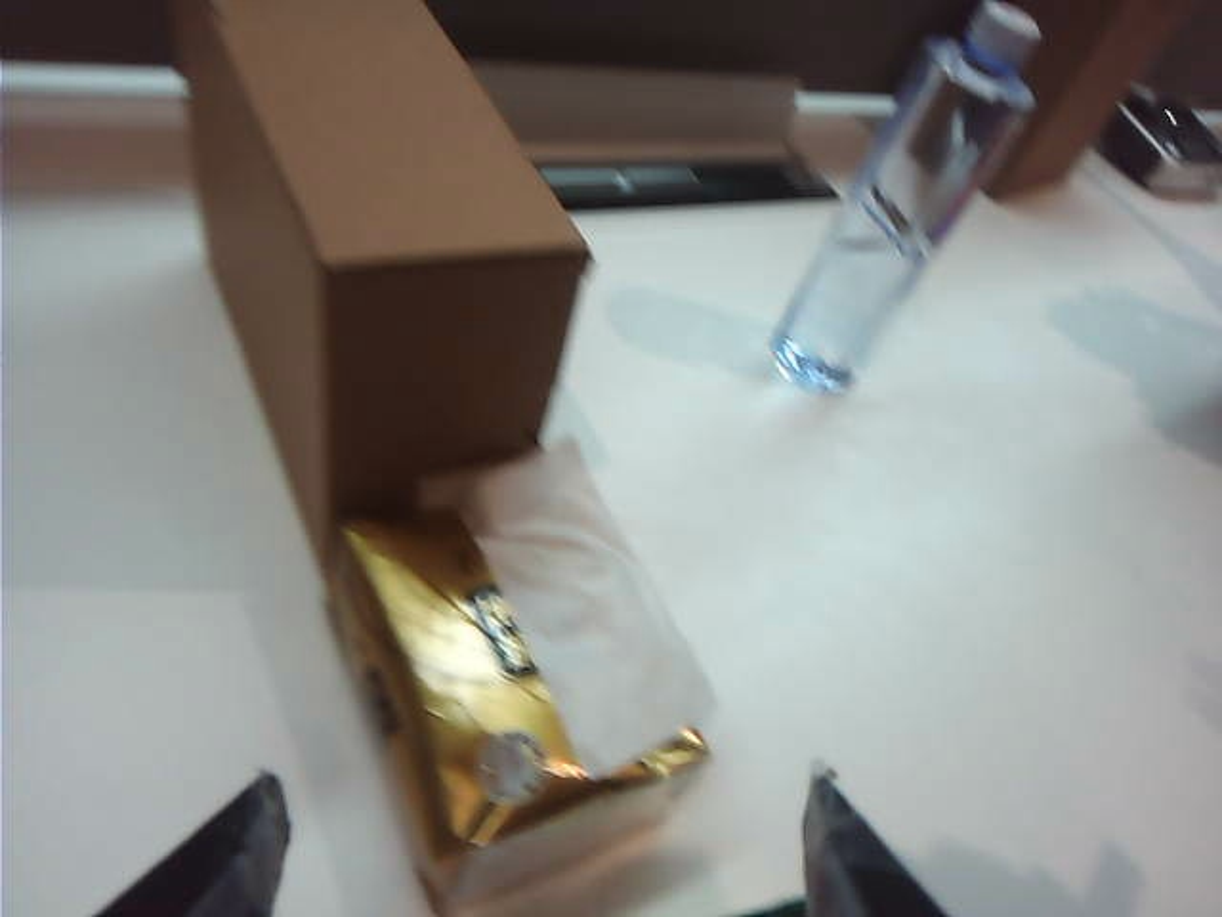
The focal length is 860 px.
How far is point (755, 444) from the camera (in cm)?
52.8
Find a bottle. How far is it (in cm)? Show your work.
Location: (965, 104)
Edges: (859, 170), (953, 221)
Size in pixels = √((953 - 859)² + (221 - 170)²) = 107 px
True size ≈ 5.9 cm
Distance from the camera = focal length × true size / size in pixels = 860 × 5.9 / 107 = 47.4 cm
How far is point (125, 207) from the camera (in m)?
0.506
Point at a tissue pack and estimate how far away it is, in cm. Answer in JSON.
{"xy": [506, 807], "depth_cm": 27.8}
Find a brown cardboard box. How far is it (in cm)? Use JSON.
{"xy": [396, 256], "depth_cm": 25.8}
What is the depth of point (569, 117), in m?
0.689
